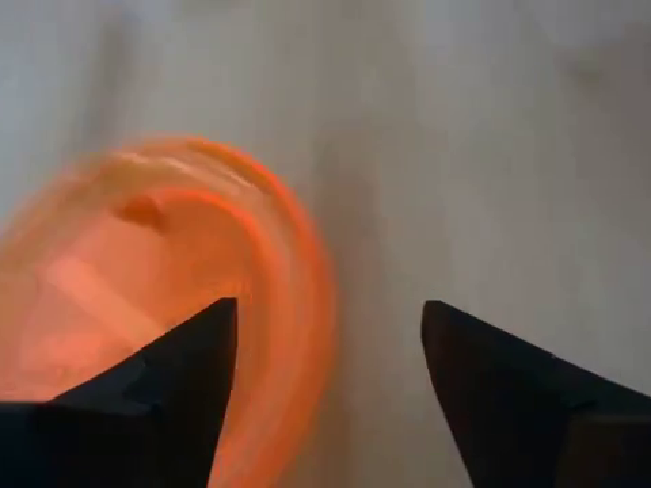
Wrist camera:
1. Need depth of point (x=189, y=191) from the camera. (Unit: cm)
18.4 centimetres.
2. Tell me the distance from the viewpoint to point (x=407, y=399). (Unit: cm)
13.9 centimetres.
3. Can you tell me whether point (x=117, y=138) or point (x=313, y=391) is closer to the camera?
Point (x=313, y=391).
4. What is the direct line distance between point (x=313, y=391) and point (x=189, y=191)? (Unit: cm)
9.7 centimetres.
5. Which sits in front relative to the camera, point (x=128, y=349) or point (x=312, y=107)?
Point (x=128, y=349).
6. I'd like the distance from the camera to point (x=492, y=266). (Unit: cm)
15.1 centimetres.
